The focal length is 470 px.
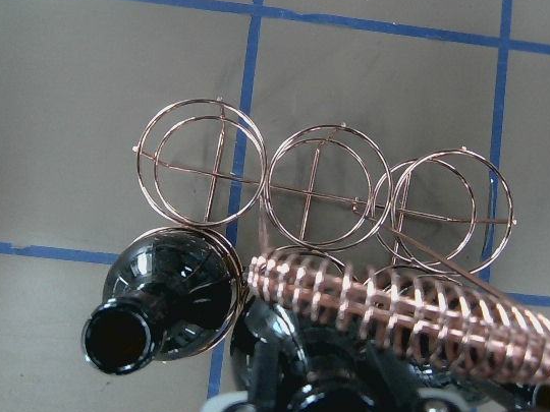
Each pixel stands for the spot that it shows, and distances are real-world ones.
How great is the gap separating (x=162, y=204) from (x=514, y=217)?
1.069ft

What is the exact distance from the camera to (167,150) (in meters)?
0.426

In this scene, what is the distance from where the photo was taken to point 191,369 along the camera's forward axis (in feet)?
1.399

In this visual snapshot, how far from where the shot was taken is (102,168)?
16.69 inches

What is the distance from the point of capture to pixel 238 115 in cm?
42.6

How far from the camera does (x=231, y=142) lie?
0.427m

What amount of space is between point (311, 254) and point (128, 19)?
0.268 meters

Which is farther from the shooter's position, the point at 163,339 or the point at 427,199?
the point at 427,199

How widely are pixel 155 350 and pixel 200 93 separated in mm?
294

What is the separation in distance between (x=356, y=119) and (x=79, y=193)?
258mm

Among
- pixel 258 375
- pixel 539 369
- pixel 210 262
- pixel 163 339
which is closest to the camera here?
pixel 539 369

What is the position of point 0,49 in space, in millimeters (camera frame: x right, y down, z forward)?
(-244, -139, 421)

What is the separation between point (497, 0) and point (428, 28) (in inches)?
2.90

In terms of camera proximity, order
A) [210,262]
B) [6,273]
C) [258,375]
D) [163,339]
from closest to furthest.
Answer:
1. [258,375]
2. [163,339]
3. [210,262]
4. [6,273]

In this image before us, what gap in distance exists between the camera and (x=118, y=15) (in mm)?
424

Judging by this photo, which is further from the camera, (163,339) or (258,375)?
(163,339)

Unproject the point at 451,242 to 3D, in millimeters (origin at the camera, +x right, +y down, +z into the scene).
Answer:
(163, 34, 430)

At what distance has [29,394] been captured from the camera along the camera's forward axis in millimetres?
423

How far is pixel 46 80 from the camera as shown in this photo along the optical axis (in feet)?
1.386

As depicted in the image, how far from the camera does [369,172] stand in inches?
16.80

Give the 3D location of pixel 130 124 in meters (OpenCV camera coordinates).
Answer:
(-0.129, -0.073, 0.424)

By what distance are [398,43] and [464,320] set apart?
0.375 m

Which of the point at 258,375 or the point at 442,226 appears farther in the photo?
the point at 442,226
